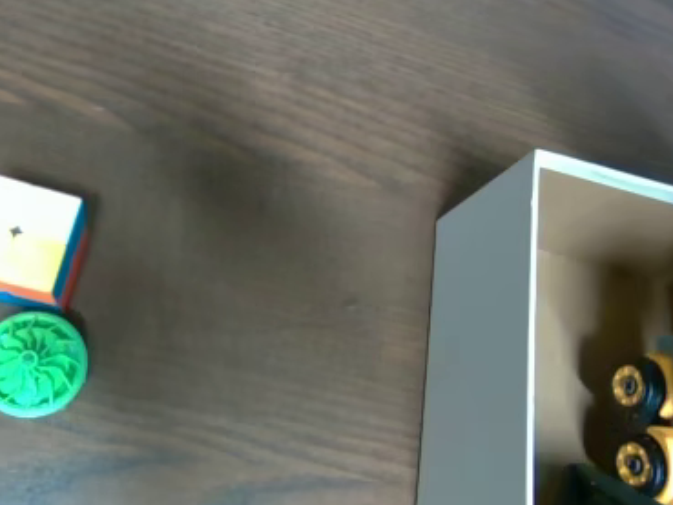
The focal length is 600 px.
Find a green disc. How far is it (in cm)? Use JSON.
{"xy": [30, 358], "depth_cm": 28.6}
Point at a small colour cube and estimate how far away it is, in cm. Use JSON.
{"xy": [19, 245], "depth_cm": 27.4}
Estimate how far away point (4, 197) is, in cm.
27.8
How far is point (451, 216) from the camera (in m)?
0.367
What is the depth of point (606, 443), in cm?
37.1
